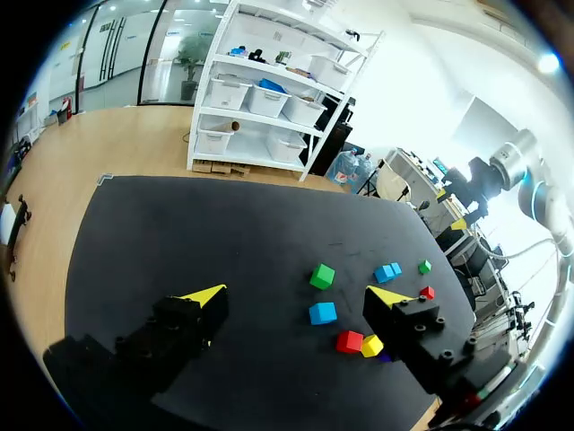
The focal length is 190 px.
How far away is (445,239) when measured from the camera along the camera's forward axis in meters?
1.972

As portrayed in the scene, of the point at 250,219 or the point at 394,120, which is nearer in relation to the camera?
the point at 250,219

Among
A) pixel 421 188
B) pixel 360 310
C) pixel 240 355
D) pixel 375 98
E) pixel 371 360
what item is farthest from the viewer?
pixel 421 188

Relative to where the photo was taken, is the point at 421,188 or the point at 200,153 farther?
the point at 421,188

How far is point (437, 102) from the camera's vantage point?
200.3 centimetres

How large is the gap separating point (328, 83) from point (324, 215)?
1.275 m

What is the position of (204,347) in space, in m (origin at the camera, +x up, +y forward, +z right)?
(-0.060, 0.067, -0.043)

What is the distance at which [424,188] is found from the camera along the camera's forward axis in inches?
104.73

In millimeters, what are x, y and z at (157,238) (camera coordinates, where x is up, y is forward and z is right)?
(-30, 245, -223)

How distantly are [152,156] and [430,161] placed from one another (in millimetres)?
3966

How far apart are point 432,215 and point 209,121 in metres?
3.301

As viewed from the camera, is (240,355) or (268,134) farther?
(268,134)

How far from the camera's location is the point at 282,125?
4.505 feet

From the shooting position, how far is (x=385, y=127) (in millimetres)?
2268

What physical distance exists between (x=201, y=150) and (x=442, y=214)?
3.315 metres

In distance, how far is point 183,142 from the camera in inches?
62.56

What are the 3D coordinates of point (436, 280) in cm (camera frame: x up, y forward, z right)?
(-21.2, 49.8, 49.0)

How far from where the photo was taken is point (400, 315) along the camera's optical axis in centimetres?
6.6

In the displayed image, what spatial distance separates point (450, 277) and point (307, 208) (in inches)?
27.16

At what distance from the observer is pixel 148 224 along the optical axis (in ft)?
0.819

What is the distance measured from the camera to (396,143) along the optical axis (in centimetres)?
249.5

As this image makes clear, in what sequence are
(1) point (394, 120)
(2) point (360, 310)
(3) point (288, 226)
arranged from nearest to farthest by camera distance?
(2) point (360, 310), (3) point (288, 226), (1) point (394, 120)

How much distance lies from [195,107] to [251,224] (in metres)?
1.211
